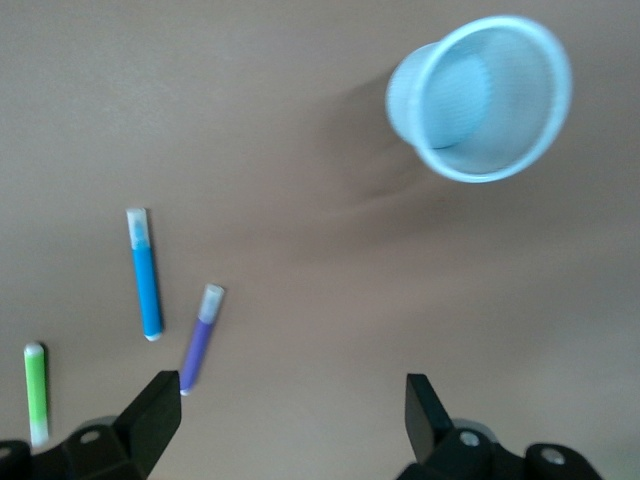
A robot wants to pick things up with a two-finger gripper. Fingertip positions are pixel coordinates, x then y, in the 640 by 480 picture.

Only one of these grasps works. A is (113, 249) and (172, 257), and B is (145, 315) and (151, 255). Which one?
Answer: A

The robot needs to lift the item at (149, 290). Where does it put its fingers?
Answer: [[128, 280], [166, 280]]

